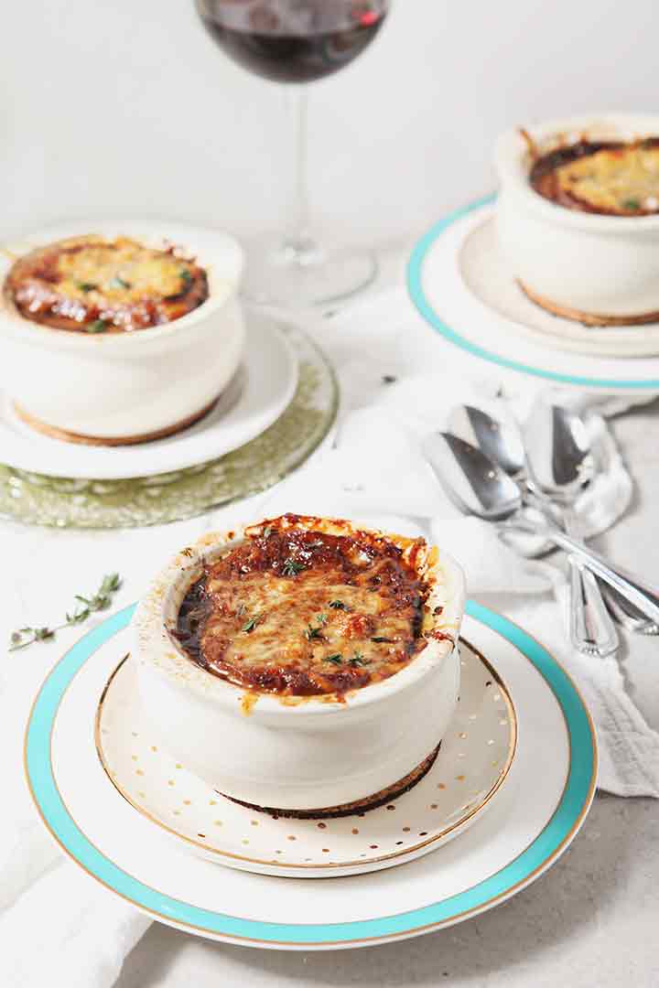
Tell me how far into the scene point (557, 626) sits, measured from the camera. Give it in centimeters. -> 92.4cm
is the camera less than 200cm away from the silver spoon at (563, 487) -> yes
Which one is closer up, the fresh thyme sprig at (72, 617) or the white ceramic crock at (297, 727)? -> the white ceramic crock
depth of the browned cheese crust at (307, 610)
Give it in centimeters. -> 77.7cm
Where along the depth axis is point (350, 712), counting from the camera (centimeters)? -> 72.6cm
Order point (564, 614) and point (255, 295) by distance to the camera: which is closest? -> point (564, 614)
